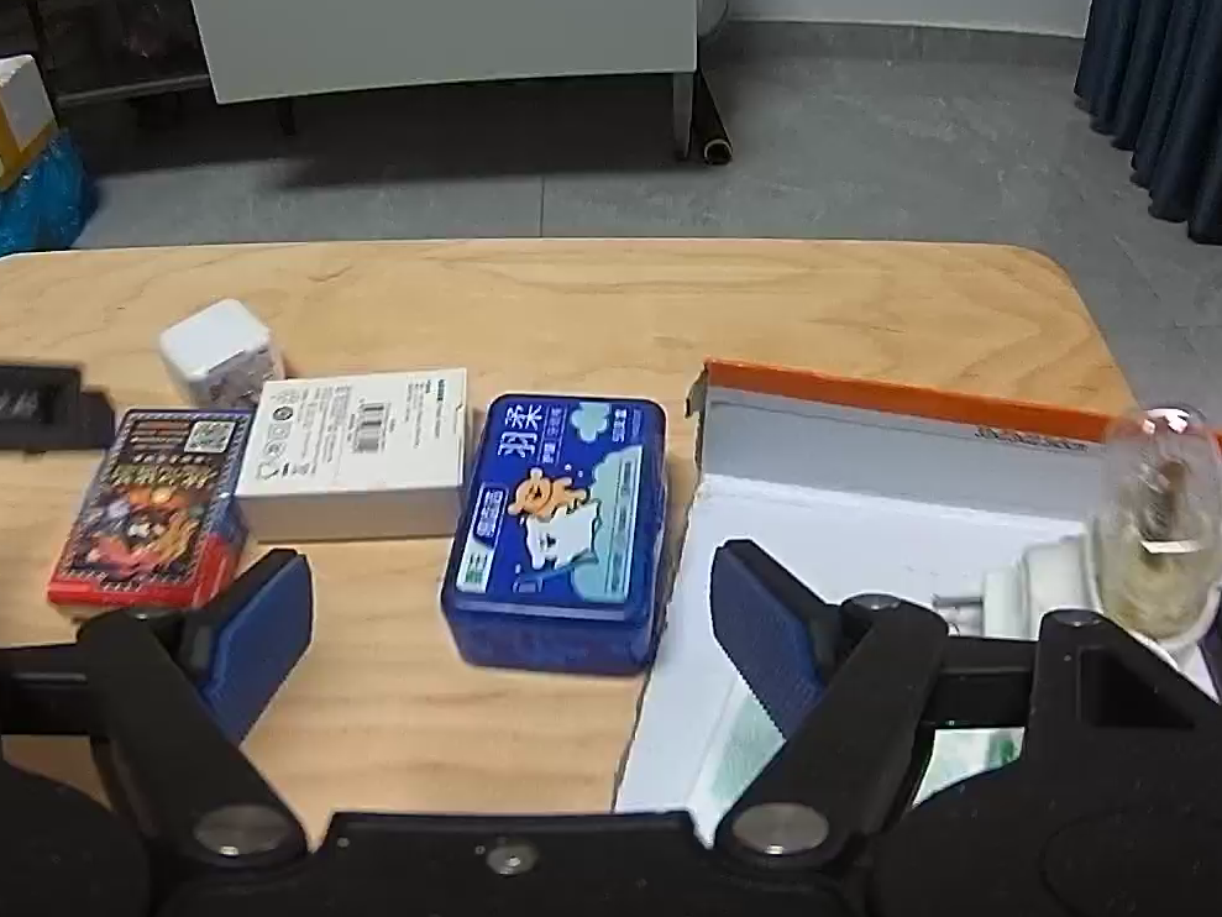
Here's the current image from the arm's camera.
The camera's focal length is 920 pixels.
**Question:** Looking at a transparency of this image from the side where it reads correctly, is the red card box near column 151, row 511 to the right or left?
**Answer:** Left

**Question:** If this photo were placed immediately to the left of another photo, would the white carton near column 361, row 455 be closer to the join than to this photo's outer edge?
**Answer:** No

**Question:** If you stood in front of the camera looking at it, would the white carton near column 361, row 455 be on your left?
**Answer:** No

